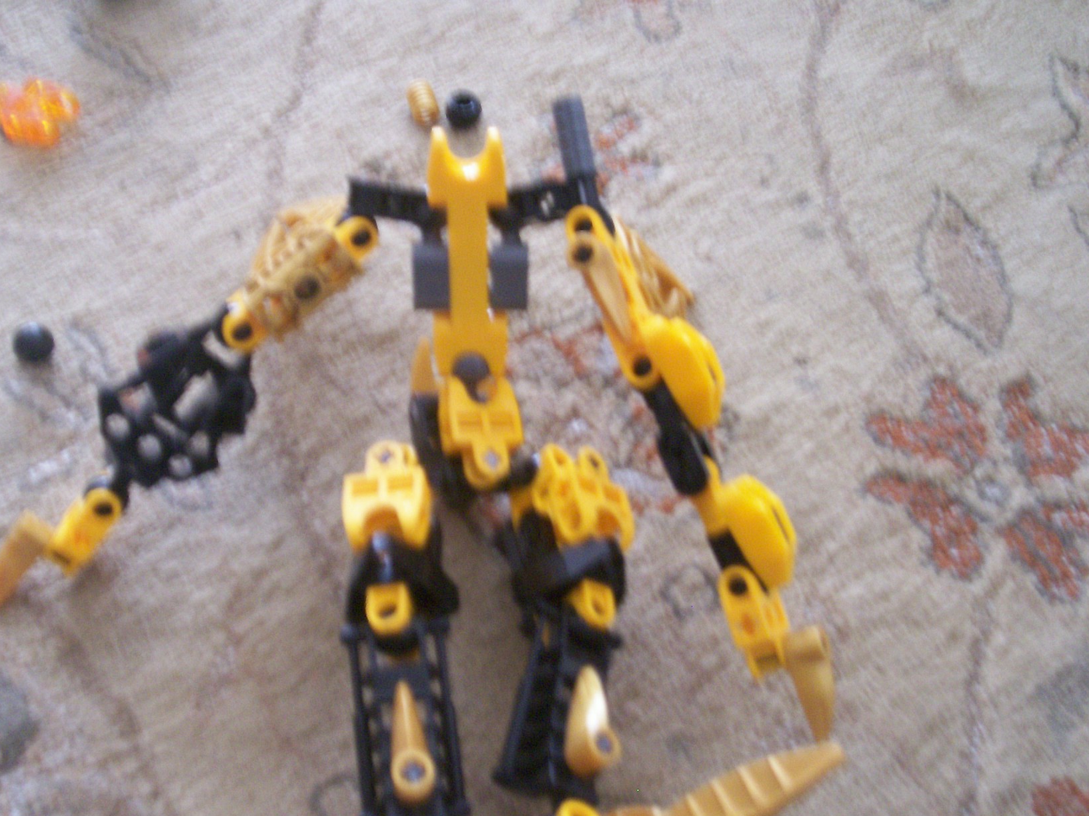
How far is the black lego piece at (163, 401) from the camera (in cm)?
31.2
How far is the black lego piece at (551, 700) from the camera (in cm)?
27.1
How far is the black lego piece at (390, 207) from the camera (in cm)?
33.8
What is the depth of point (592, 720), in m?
0.25
